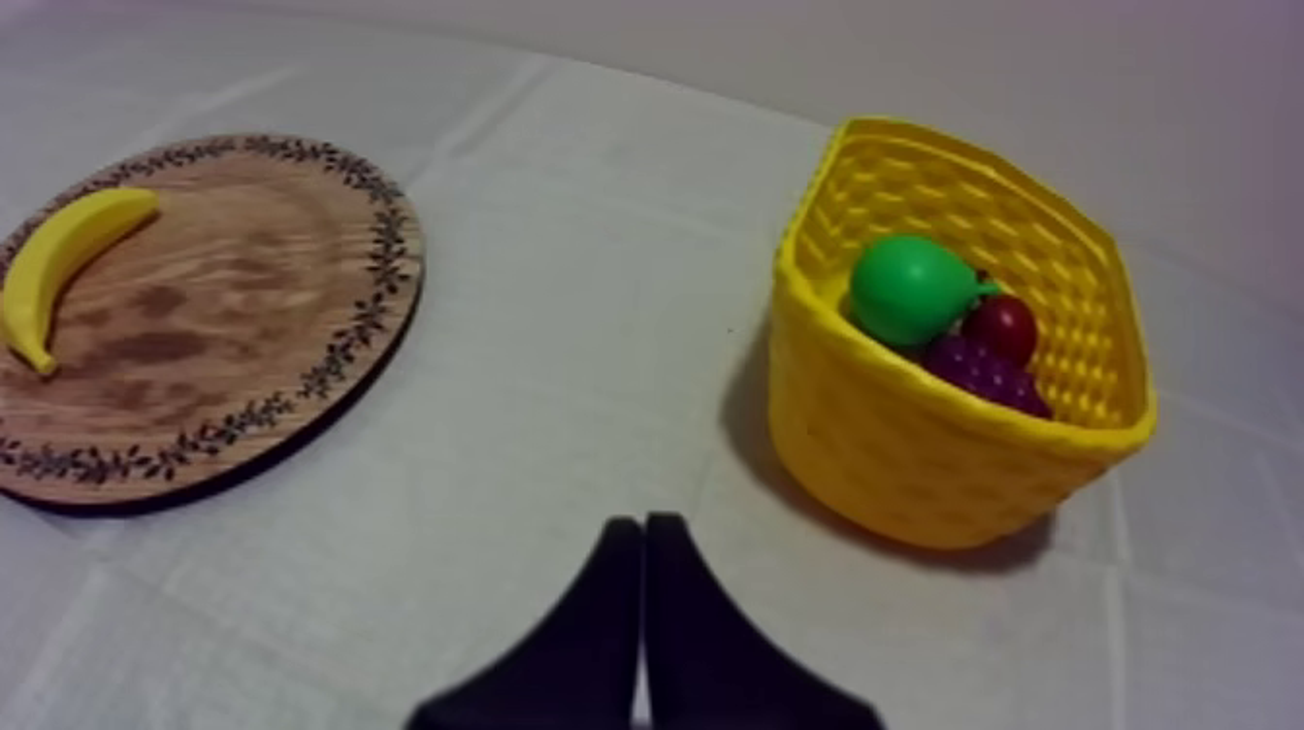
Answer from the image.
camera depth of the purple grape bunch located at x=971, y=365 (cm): 35.5
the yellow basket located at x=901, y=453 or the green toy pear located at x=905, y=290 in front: yellow basket
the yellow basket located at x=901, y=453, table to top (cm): 10.6
